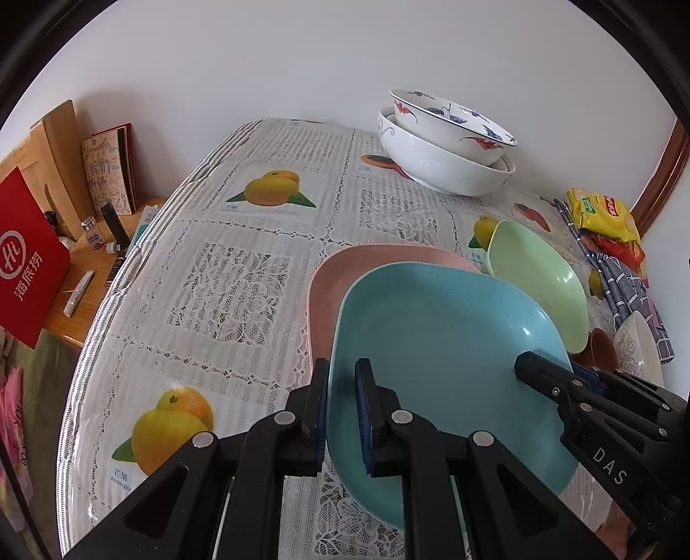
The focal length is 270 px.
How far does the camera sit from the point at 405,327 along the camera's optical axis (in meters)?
0.151

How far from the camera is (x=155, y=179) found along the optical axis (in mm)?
447

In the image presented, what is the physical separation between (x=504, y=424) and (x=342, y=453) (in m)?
0.100

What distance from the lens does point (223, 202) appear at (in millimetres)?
229

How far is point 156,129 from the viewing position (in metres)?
0.354

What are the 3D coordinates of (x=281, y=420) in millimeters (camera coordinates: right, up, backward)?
(-18, -37, -75)

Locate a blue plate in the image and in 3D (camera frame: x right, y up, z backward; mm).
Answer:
(444, 345), at (63, -27, -151)

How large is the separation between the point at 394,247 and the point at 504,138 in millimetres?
277

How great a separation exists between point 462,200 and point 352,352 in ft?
0.908

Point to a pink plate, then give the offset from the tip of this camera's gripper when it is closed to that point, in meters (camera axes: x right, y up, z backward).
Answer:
[345,276], offset (0.003, 0.050, -0.044)

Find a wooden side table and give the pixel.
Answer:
(86,276)

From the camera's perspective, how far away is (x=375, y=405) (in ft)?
0.275

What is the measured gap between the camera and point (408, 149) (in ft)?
0.808

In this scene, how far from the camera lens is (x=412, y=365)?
0.465ft

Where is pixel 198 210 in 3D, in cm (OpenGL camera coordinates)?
(-13.7, 8.7, -22.0)

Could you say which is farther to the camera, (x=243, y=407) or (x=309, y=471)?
(x=243, y=407)

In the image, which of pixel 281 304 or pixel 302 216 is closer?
pixel 281 304

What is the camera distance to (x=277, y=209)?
23.1 cm

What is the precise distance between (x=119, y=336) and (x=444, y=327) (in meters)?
0.225

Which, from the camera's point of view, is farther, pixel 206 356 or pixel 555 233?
pixel 555 233
